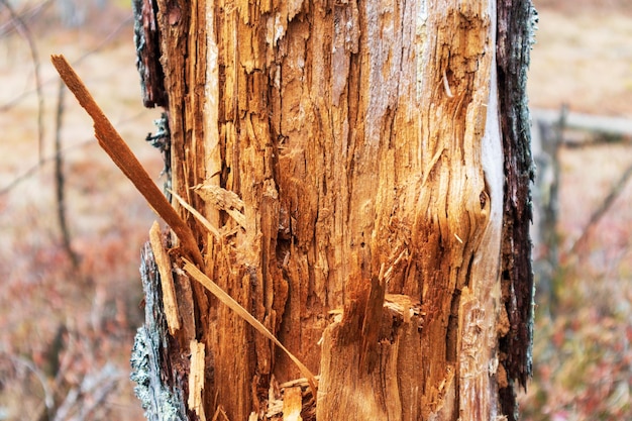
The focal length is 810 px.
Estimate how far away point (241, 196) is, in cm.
64.1
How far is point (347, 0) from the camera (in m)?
0.62
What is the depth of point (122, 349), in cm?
140.5
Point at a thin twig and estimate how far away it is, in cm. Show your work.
Pixel: (61, 178)
Edges: (61, 81), (75, 269)
Apparent span = √((75 − 61)² + (269 − 81)²) = 189 px
Real span ≈ 38.4 cm
Depth = focal length × real span ÷ apparent span = 810 × 38.4 ÷ 189 = 164.6 cm
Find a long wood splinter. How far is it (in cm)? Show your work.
Pixel: (127, 160)
Edges: (53, 57), (202, 267)
Apparent span = √((202 − 53)² + (267 − 57)²) = 257 px
Real span ≈ 19.8 cm
Depth = focal length × real span ÷ apparent span = 810 × 19.8 ÷ 257 = 62.4 cm
